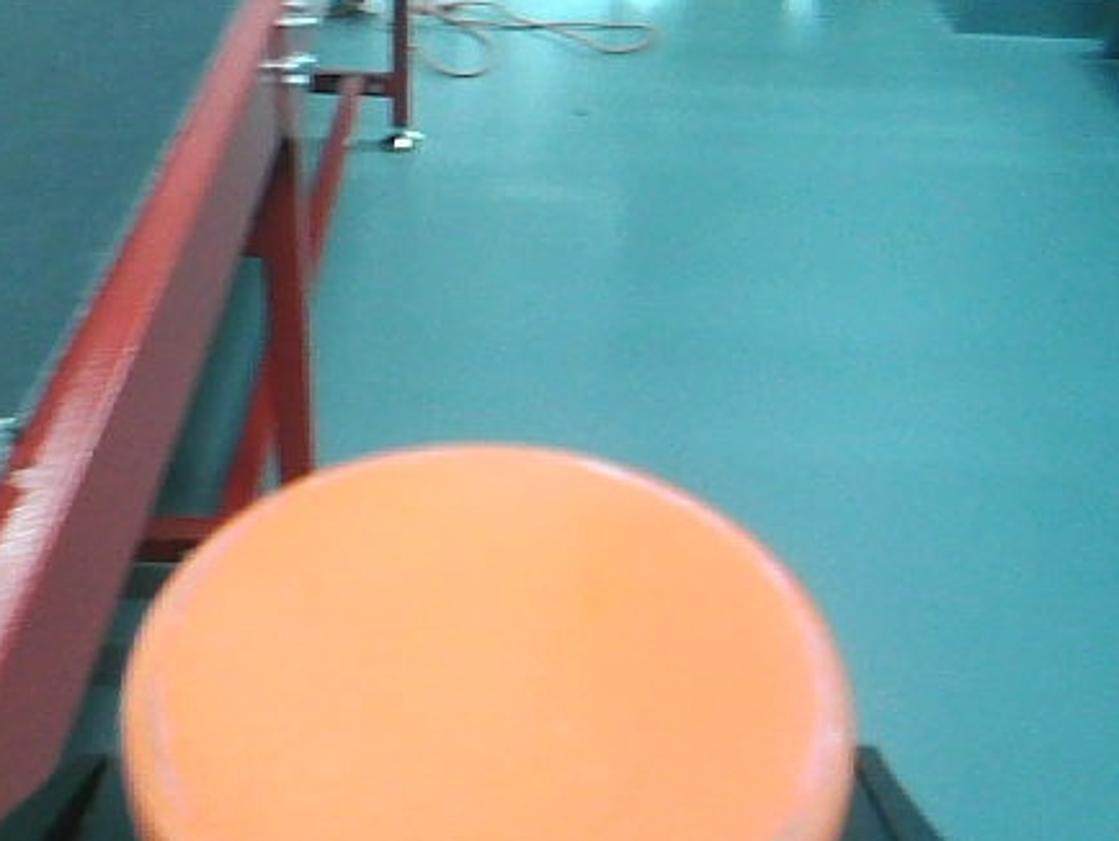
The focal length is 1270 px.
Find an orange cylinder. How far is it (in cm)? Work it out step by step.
Position in the image: (486, 733)
Opposite edges: (130, 794), (849, 794)
Span in pixels = 849 - 130 = 719 px
True span ≈ 4.6 cm
Distance = focal length × true span / span in pixels = 1270 × 4.6 / 719 = 8.1 cm
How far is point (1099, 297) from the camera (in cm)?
218.6
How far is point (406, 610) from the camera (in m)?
0.095
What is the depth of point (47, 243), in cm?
74.3
